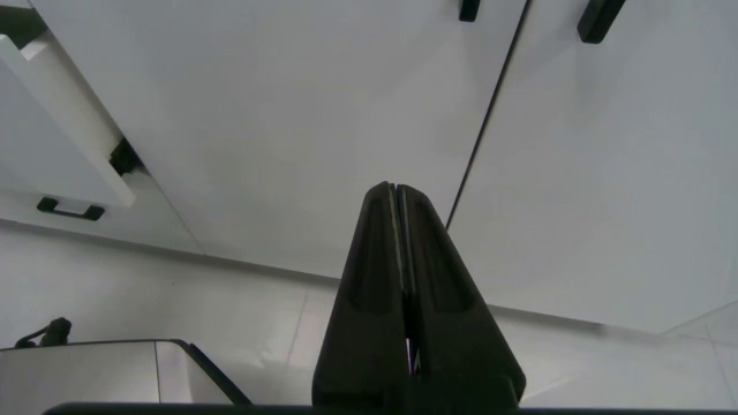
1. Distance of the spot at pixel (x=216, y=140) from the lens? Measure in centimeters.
40.0 cm.
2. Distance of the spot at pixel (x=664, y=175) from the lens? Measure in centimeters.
30.6 cm.
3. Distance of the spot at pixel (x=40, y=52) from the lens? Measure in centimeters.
34.5 cm.
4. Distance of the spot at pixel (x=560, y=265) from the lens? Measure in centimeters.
43.7 cm.
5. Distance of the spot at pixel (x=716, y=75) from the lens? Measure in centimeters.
23.7 cm.
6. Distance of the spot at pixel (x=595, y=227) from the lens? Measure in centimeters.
37.2 cm.
